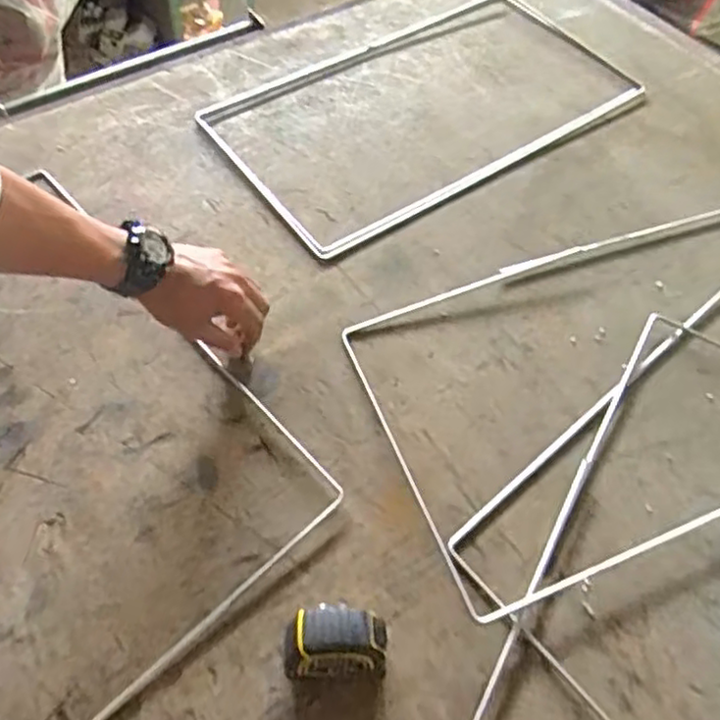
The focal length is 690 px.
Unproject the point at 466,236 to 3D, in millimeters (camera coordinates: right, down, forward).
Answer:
(123, -144, 784)

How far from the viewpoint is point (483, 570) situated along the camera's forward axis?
1.921 feet

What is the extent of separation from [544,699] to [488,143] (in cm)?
62.9

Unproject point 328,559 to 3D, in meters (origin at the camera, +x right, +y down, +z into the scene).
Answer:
(-0.025, 0.158, 0.581)

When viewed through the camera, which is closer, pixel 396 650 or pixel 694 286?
pixel 396 650

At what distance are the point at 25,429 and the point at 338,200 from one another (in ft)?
1.337

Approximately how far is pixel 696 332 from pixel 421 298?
0.290 m

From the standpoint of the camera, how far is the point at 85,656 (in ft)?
1.788

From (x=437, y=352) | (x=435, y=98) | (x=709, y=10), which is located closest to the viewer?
(x=437, y=352)

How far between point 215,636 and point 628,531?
0.348 m

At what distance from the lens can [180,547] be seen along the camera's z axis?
23.06 inches

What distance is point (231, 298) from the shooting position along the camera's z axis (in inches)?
24.38

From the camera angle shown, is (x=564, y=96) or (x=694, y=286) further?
(x=564, y=96)

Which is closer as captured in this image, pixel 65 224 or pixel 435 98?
pixel 65 224

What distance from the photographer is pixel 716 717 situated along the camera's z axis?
1.763 ft

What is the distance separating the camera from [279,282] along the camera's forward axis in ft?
2.404

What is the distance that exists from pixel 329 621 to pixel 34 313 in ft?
1.432

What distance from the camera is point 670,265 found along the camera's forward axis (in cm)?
78.1

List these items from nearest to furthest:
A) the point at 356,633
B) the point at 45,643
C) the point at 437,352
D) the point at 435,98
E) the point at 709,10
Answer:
the point at 356,633 < the point at 45,643 < the point at 437,352 < the point at 435,98 < the point at 709,10

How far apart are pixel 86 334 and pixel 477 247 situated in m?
0.427

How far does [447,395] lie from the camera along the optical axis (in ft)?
2.208

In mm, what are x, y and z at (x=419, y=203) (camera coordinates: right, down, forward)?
(71, -188, 808)

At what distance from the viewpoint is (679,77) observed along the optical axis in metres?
0.978
